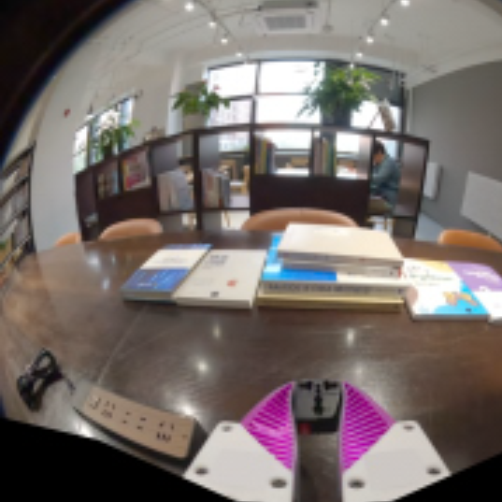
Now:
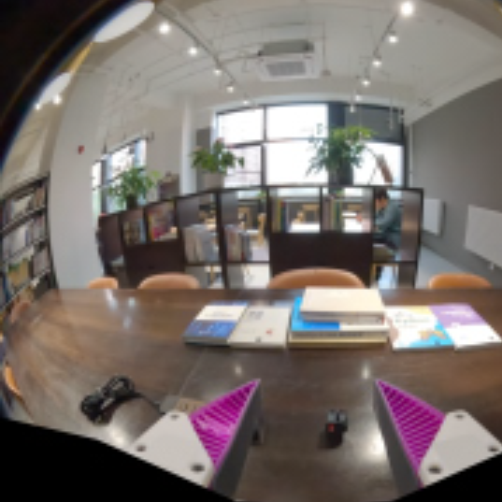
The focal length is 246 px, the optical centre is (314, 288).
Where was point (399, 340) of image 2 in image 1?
[420, 303]
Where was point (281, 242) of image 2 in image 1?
[264, 185]
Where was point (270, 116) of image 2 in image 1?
[264, 70]
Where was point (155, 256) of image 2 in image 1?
[128, 207]
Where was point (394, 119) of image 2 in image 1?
[394, 80]
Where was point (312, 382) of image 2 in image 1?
[292, 366]
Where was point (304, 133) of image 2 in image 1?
[298, 88]
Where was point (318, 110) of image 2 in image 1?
[315, 67]
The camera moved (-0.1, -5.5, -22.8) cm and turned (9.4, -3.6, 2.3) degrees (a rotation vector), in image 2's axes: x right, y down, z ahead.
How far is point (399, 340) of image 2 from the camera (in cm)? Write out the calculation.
Match in image 1: (420, 303)
Lens distortion: too large to triangulate
Depth ≈ 66.8 cm
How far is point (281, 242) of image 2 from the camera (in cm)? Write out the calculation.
Match in image 1: (264, 185)
Lens distortion: too large to triangulate
Depth ≈ 181.0 cm
